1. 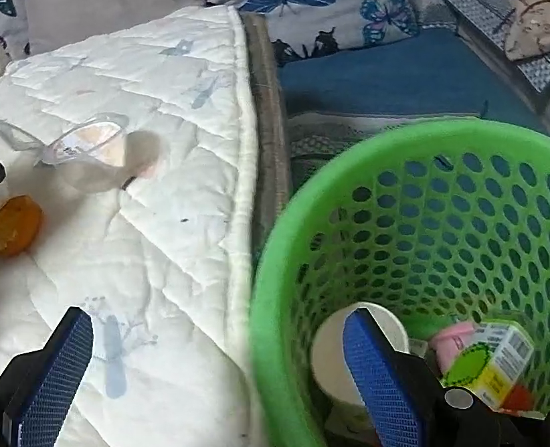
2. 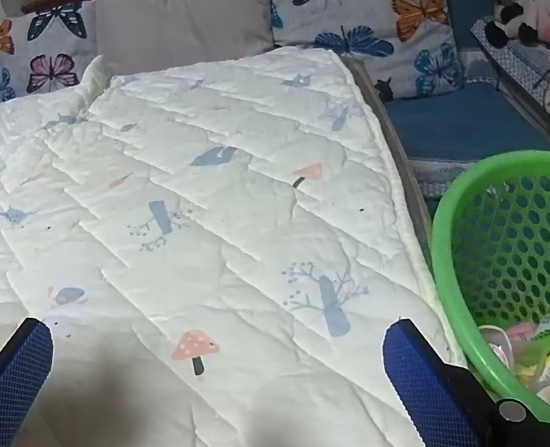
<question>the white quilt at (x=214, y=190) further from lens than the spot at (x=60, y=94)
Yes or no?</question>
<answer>no</answer>
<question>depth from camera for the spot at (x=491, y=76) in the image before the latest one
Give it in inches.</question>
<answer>around 34.8 in</answer>
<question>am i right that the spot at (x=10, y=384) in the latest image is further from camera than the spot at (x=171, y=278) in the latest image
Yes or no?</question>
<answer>no</answer>
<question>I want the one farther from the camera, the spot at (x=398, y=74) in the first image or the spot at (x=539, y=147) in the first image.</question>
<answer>the spot at (x=398, y=74) in the first image</answer>
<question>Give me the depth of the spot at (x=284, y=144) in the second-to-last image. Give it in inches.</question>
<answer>around 12.2 in</answer>
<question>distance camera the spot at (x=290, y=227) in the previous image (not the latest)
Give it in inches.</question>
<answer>around 8.5 in</answer>
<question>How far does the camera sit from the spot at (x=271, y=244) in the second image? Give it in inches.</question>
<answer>around 11.7 in</answer>
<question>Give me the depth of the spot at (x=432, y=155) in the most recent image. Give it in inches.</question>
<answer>around 36.0 in</answer>
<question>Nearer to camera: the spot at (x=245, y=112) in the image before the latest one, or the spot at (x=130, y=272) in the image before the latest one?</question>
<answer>the spot at (x=130, y=272) in the image before the latest one</answer>
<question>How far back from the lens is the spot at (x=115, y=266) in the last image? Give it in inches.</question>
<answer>around 11.5 in</answer>
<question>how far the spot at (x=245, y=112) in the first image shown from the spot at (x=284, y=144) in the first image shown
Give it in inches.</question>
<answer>around 1.7 in</answer>
